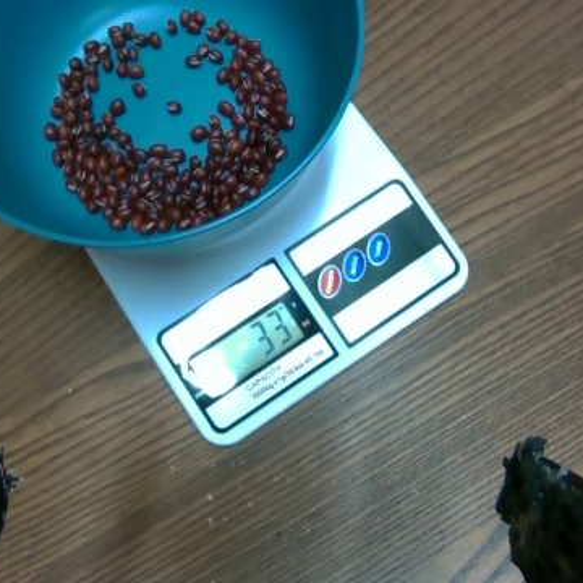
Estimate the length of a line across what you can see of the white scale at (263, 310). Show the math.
Real size ~ 15.1 cm
Opposite edges: (151, 353), (414, 185)
Apparent size = sqrt((414 - 151)**2 + (353 - 185)**2) = 312 px
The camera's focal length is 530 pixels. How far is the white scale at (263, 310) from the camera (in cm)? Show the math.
Distance = focal length * real size / apparent size = 530 * 15.1 / 312 = 25.7 cm
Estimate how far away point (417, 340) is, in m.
0.264
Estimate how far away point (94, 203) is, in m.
0.236
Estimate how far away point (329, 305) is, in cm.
25.1
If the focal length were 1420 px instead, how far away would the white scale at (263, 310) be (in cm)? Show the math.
Distance = focal length * real size / apparent size = 1420 * 15.1 / 312 = 68.7 cm
